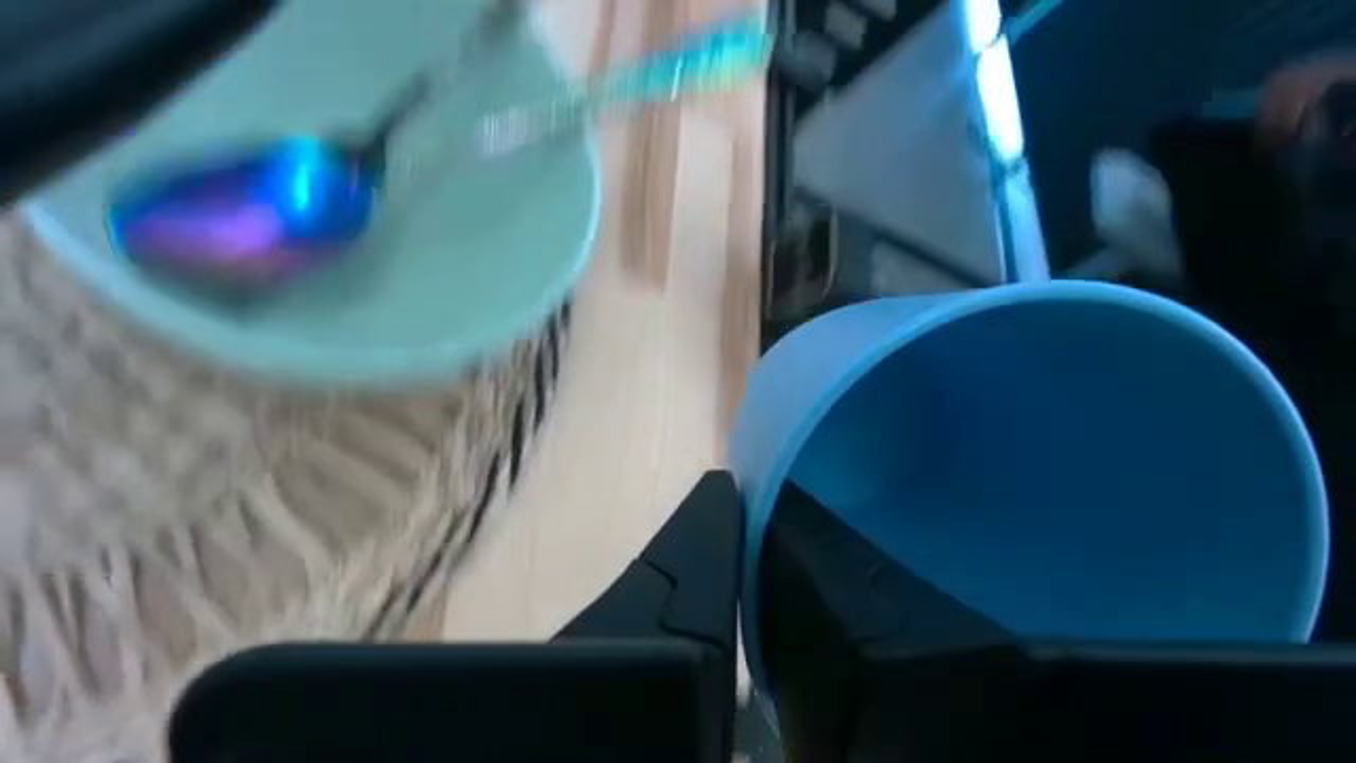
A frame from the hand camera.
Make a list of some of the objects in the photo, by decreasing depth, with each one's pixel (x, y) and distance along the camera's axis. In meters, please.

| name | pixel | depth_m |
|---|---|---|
| light green bowl | [465, 257] | 0.233 |
| woven placemat | [164, 513] | 0.196 |
| iridescent metal spoon | [248, 221] | 0.193 |

